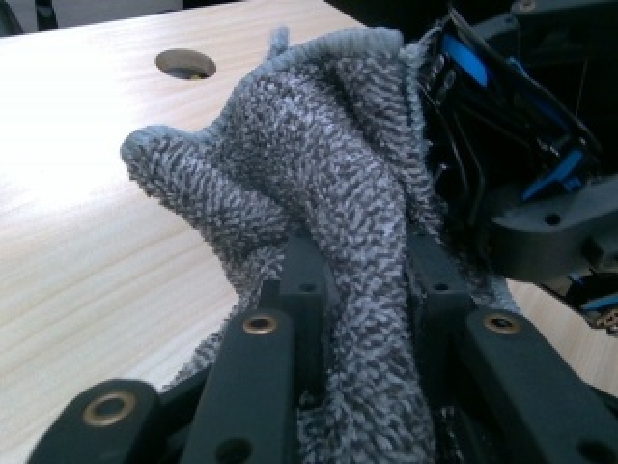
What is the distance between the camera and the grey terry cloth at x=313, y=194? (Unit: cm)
9.1 cm

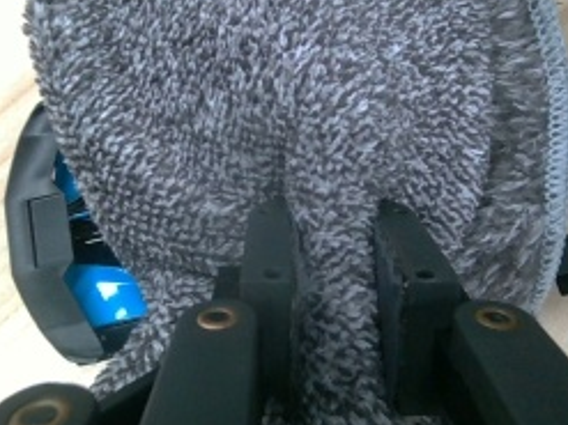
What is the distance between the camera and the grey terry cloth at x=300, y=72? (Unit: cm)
10.1 cm

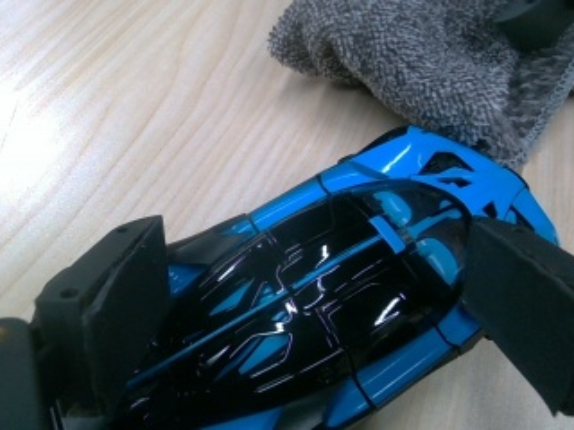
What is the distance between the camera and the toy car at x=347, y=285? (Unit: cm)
8.7 cm

